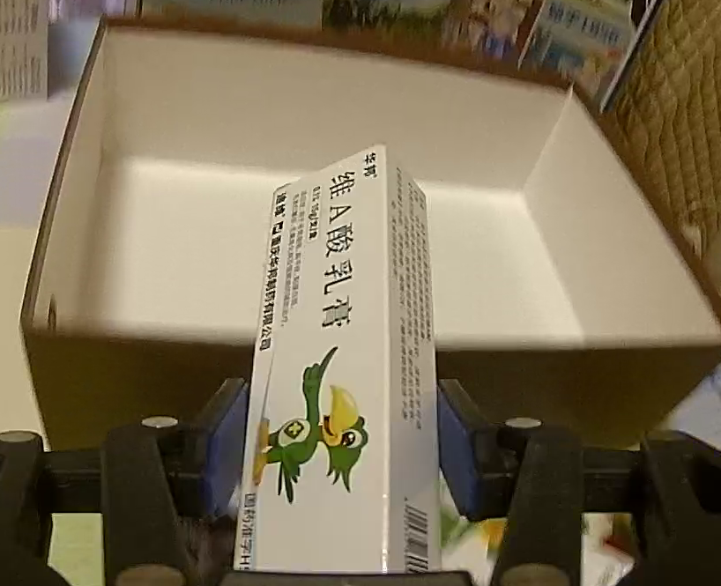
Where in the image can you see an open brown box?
(71, 169)

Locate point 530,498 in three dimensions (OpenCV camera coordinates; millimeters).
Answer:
(22, 27, 81)

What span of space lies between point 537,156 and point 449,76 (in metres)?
0.114

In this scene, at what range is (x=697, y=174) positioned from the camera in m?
0.916

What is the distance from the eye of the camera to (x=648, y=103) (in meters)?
0.776

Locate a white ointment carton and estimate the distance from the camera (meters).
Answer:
(353, 345), 0.135 meters

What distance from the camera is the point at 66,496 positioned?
0.091 metres

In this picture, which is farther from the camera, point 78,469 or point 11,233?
point 11,233

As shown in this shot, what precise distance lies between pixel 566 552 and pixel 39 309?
0.690 feet

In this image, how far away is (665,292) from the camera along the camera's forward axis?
0.372m

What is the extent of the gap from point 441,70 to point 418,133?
0.056 metres

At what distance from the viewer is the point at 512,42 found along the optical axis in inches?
24.28

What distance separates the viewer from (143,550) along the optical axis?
0.223 feet

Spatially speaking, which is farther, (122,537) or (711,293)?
(711,293)

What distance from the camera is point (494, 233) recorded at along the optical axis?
503 millimetres

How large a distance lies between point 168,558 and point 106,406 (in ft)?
0.656

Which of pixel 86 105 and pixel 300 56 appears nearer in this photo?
pixel 86 105

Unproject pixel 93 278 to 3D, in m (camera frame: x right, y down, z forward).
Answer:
(-0.158, -0.007, 0.370)

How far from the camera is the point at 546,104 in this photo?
1.546 feet
